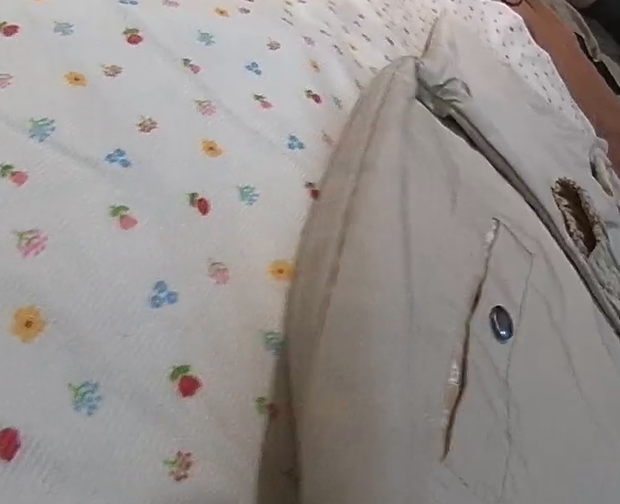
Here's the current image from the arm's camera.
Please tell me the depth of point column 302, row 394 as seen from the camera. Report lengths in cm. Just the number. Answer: 10.6
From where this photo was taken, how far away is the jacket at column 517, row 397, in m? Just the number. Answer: 0.172
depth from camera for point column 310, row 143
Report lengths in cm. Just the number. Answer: 18.5
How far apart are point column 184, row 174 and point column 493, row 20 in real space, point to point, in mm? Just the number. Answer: 646
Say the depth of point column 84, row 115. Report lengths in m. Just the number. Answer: 0.125
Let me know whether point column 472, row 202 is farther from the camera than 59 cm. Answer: Nope
